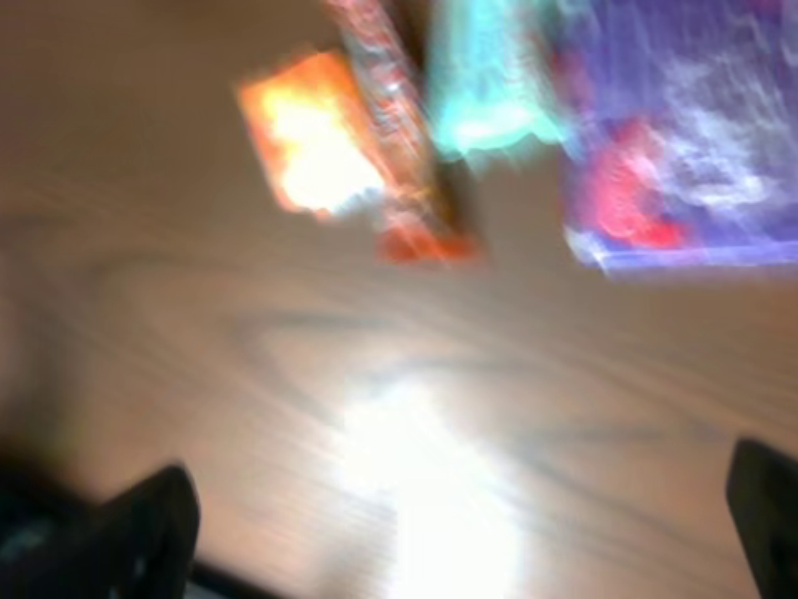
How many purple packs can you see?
There is one purple pack.
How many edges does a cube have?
A cube has 12 edges.
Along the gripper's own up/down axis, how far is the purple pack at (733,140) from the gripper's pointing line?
up by 4 cm
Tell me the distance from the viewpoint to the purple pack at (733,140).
about 21 cm
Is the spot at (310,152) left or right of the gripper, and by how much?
left by 7 cm
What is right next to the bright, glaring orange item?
A narrow reddish-orange item, which looks like a shiny wrapper, is right next to it.
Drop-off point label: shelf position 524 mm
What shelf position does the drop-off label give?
The label gives a shelf position of 524 mm.
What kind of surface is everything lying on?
The things are lying on a brown surface with a wood-grain look.
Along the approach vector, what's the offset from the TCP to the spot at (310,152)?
about 21 cm
